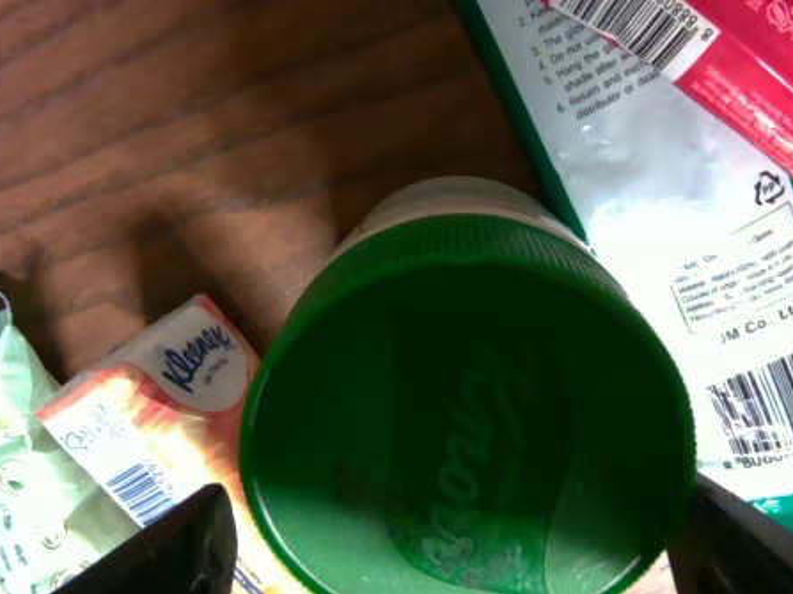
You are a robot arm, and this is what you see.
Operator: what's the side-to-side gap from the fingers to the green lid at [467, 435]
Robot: right by 0.5 centimetres
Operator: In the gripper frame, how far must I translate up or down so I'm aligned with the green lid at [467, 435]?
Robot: up by 2.0 centimetres
